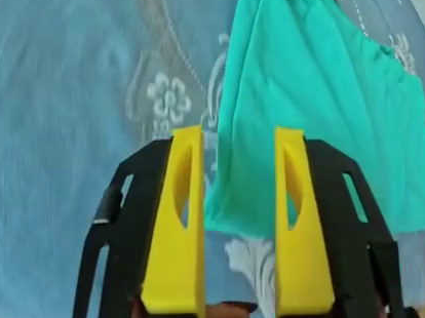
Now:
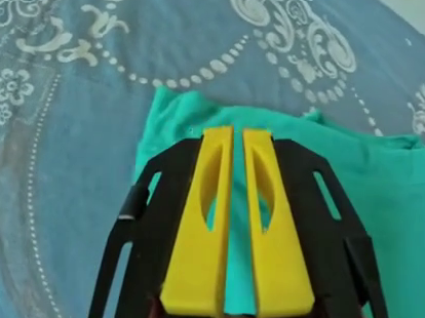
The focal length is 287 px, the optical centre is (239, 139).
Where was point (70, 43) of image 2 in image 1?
out of view
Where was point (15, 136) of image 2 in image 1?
out of view
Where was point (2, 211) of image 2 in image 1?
out of view
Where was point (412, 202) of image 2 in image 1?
[383, 85]
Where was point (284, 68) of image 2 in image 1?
out of view
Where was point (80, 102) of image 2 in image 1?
out of view
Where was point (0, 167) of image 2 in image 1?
out of view
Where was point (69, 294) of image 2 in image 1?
[176, 3]
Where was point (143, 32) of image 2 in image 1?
out of view
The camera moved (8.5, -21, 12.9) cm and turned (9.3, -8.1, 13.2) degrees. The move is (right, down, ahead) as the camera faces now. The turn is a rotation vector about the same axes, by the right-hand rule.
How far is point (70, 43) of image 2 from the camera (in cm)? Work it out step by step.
In image 1: out of view, so can't triangulate
Depth ≈ 28.6 cm
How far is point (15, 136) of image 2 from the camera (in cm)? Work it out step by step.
In image 1: out of view, so can't triangulate
Depth ≈ 22.0 cm
